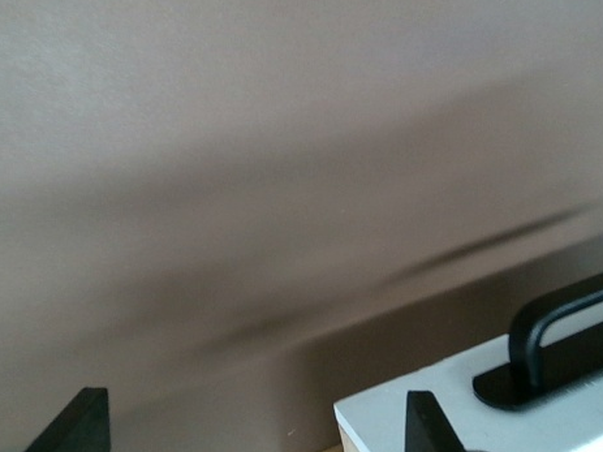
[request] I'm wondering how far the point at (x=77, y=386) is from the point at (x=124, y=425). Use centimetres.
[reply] About 4.1 cm.
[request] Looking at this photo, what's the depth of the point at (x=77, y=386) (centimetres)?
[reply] About 30.9 cm.
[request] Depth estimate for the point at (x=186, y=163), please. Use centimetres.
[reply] About 30.5 cm.
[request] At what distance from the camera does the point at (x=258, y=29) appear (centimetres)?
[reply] About 30.4 cm.
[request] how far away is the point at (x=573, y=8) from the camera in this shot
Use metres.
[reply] About 0.380 m.
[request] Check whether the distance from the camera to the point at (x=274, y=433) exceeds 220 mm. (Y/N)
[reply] Y.
